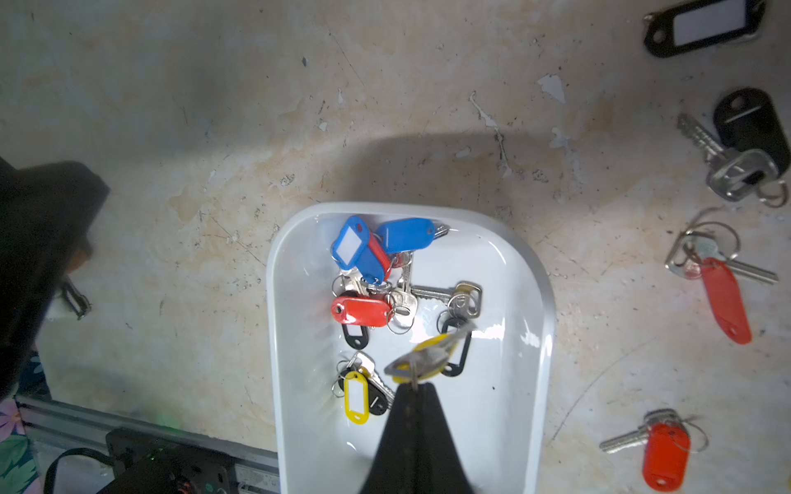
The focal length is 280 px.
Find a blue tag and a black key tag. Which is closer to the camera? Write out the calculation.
Blue tag: at (405, 235), depth ≈ 18.7 cm
Black key tag: at (355, 333), depth ≈ 23.0 cm
Comparison: 18.7 < 23.0
Closer to the camera: blue tag
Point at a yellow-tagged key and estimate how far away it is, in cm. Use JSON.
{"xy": [355, 383], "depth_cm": 23.3}
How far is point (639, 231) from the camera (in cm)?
16.8
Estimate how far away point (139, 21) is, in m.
0.241
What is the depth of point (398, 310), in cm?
21.7
